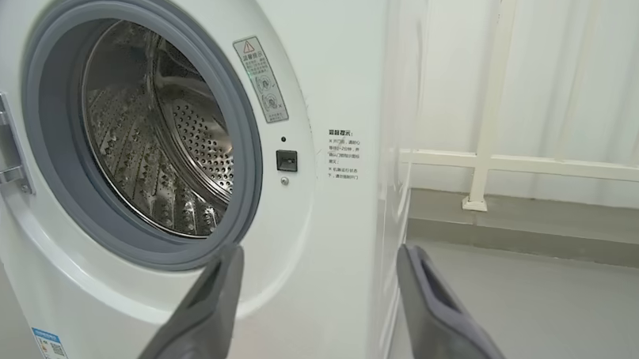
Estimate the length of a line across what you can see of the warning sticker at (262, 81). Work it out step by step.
Physical size ≈ 8.3 cm
Endpoints: (244, 39), (280, 120)
Apparent size = √((280 − 244)² + (120 − 39)²) = 89 px
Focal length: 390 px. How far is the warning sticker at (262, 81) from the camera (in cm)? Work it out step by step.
Distance from the camera = focal length × physical size / apparent size = 390 × 8.3 / 89 = 36.4 cm
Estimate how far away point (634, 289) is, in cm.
98.3
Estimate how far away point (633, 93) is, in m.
1.09
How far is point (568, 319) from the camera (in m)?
0.89
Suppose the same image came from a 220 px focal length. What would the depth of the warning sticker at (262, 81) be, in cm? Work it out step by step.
Distance from the camera = focal length × physical size / apparent size = 220 × 8.3 / 89 = 20.5 cm
